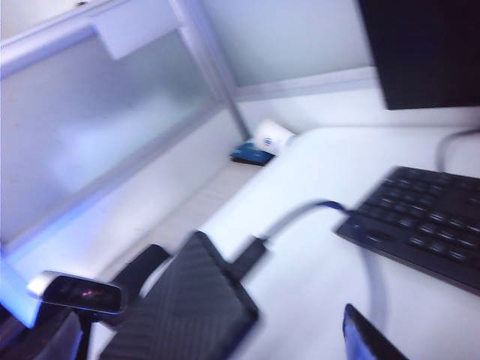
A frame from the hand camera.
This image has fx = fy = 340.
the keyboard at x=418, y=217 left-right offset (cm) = 19.2 right
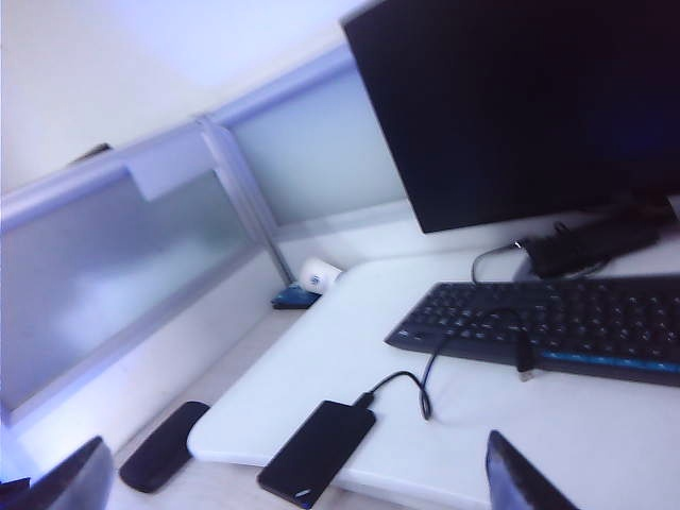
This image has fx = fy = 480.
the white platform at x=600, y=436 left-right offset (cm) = 20.9 right
